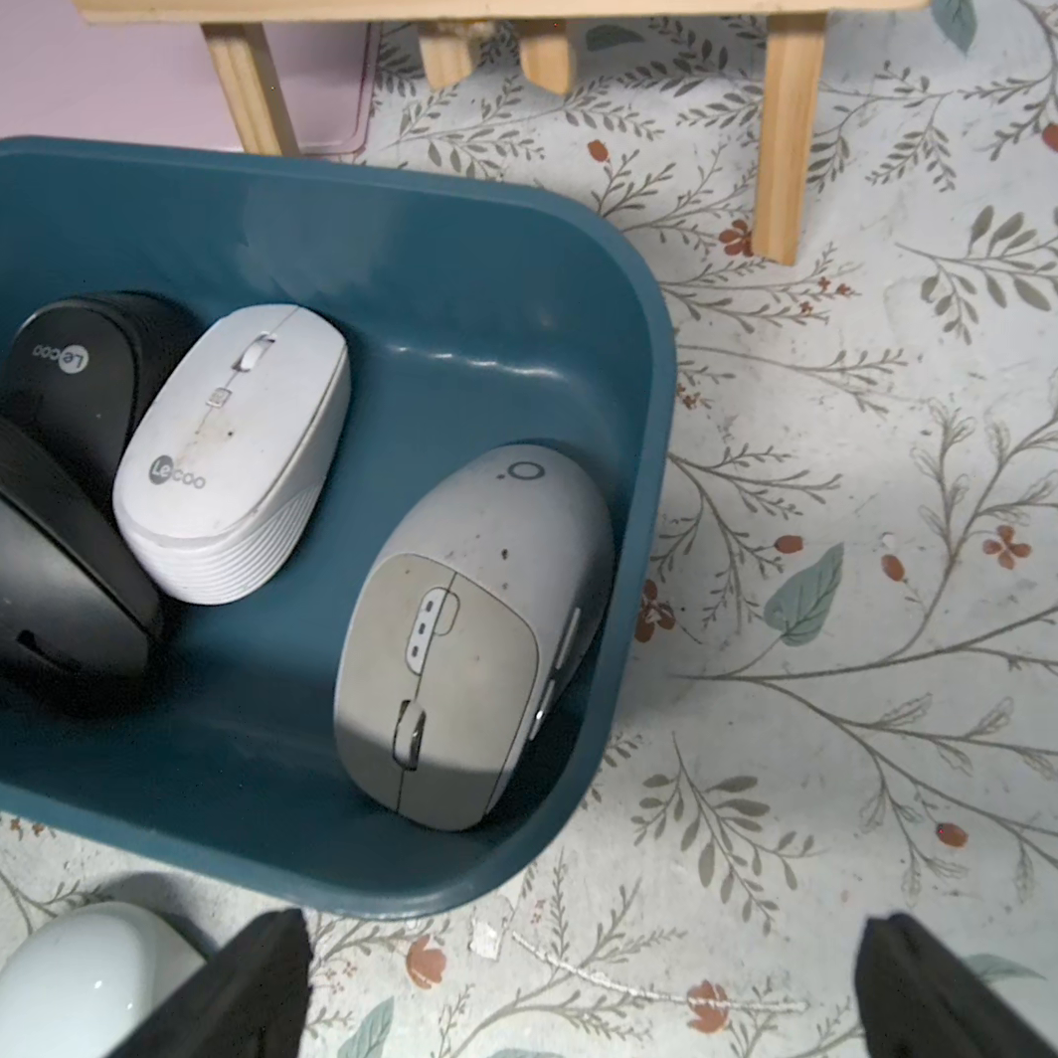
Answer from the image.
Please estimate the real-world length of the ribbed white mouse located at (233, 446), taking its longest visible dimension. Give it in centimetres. About 9.6 centimetres
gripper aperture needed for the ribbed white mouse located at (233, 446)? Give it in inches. About 2.4 inches
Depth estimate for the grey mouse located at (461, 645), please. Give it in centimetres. About 17.1 centimetres
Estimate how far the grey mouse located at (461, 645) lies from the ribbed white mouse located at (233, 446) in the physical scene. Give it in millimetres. About 99 millimetres
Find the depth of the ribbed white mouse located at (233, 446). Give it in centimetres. About 20.5 centimetres
